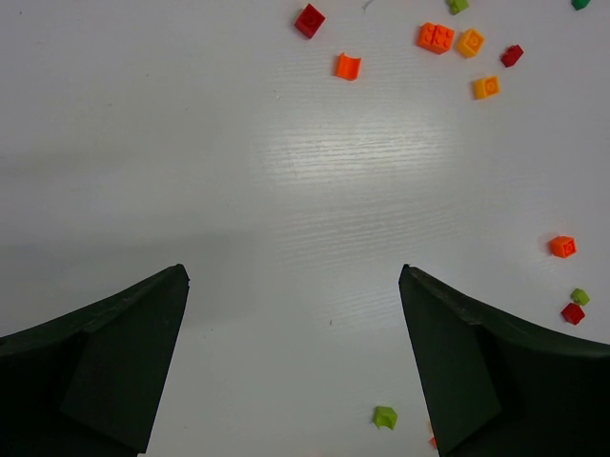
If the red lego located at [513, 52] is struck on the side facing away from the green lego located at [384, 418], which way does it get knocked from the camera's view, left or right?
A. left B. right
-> A. left
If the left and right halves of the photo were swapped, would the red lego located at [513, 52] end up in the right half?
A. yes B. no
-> B. no
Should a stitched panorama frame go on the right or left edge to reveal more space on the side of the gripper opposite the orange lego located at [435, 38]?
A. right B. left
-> B. left
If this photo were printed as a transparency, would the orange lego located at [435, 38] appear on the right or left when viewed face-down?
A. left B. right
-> A. left
